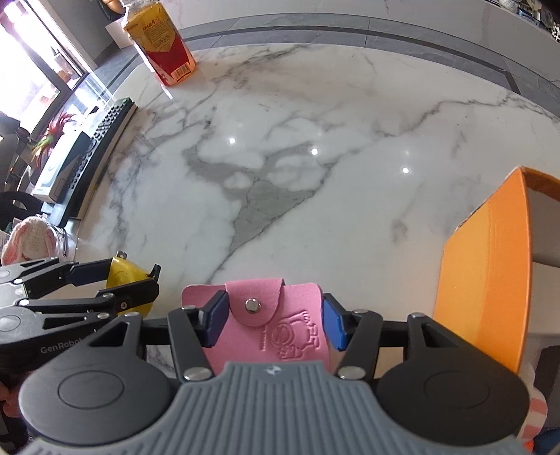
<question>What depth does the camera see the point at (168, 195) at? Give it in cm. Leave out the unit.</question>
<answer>28.3</answer>
